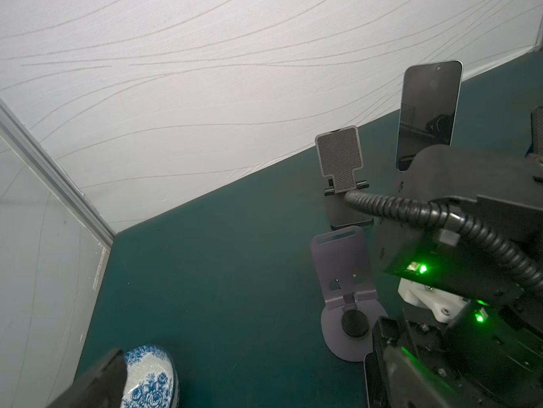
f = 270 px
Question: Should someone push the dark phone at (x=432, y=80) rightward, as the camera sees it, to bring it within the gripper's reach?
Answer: no

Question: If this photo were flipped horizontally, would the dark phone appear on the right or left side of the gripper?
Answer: left

